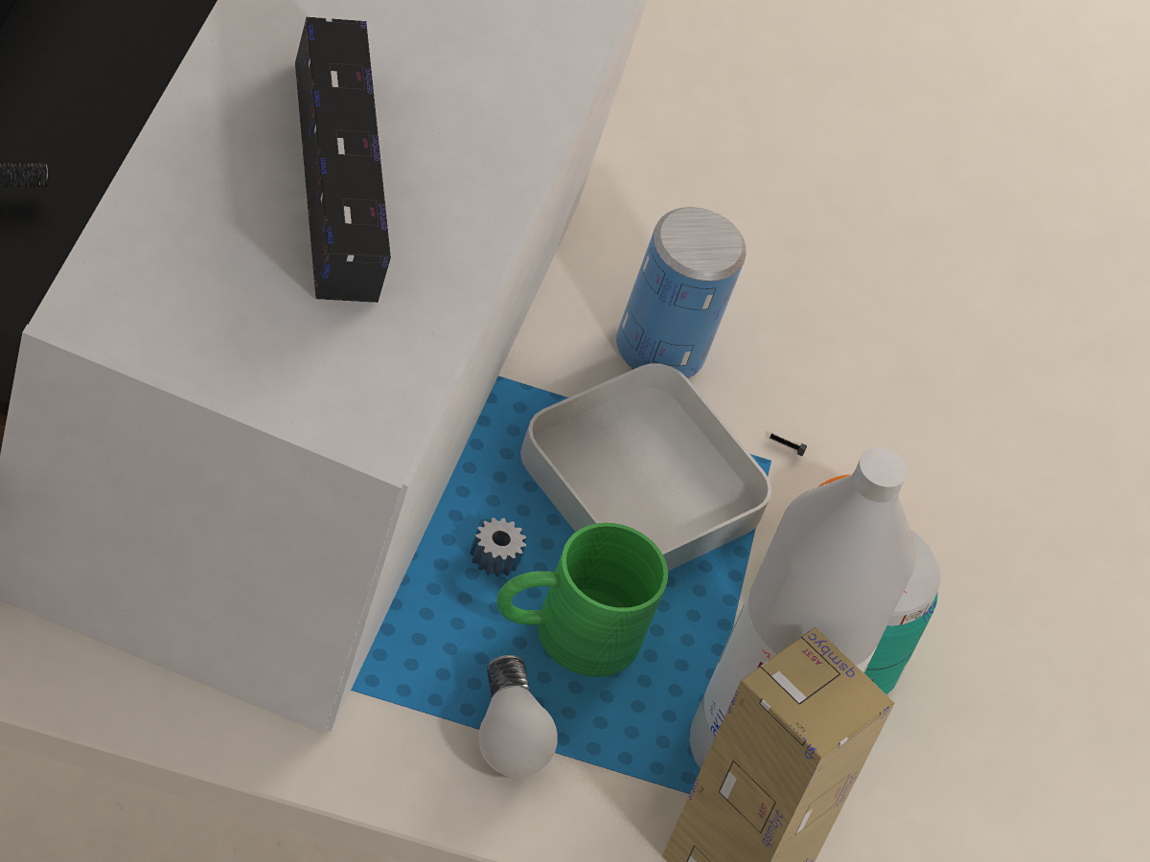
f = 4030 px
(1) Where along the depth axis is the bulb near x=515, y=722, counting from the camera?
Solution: about 8.5 feet
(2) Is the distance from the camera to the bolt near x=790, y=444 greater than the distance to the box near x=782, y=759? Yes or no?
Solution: yes
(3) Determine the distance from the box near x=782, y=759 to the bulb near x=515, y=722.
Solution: about 0.7 feet
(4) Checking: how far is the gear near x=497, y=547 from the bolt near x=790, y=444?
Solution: about 0.8 feet
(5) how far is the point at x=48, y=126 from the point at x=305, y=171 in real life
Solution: about 0.7 feet
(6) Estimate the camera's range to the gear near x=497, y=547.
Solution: about 8.9 feet
